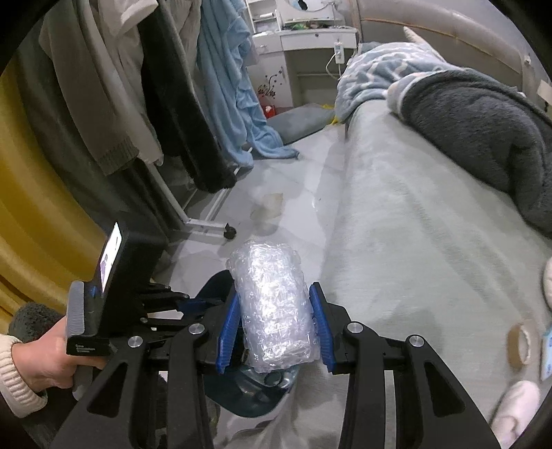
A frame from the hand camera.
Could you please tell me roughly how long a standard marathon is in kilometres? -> About 42 kilometres
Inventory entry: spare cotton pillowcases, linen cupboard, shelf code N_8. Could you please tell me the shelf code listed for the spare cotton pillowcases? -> The shelf code listed is N_8.
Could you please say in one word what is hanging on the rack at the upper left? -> Clothes
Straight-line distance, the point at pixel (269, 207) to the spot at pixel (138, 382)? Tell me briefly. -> The distance is about 84.0 cm.
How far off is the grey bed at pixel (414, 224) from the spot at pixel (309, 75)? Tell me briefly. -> About 162.3 cm apart.
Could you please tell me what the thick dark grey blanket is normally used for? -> It is normally used to keep a person warm.
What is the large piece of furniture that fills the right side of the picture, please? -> A bed
